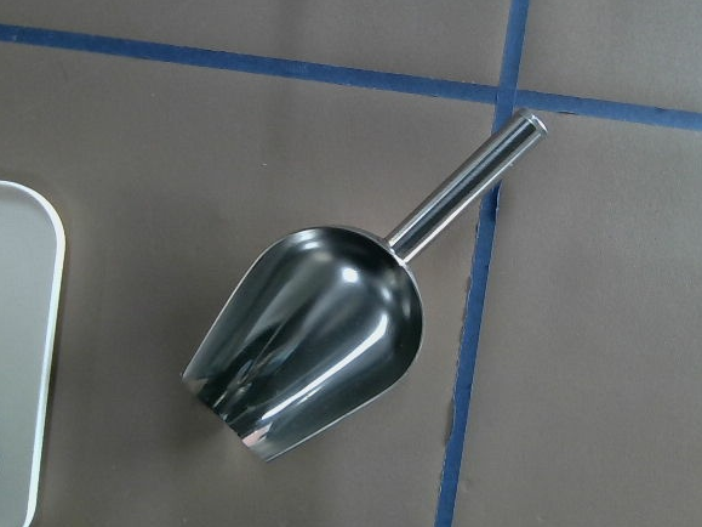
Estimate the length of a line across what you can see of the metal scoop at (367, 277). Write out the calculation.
Actual size ≈ 23.4 cm
Endpoints: (226, 420), (531, 114)
Size in the image = √((531 − 226)² + (420 − 114)²) = 432 px
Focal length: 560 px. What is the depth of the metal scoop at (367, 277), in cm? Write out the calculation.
Depth = focal length × actual size / size in the image = 560 × 23.4 / 432 = 30.3 cm
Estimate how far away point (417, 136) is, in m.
0.325
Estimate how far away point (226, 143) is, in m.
0.328
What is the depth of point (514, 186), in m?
0.326
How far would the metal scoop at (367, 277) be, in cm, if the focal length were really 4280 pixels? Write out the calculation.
Depth = focal length × actual size / size in the image = 4280 × 23.4 / 432 = 231.8 cm
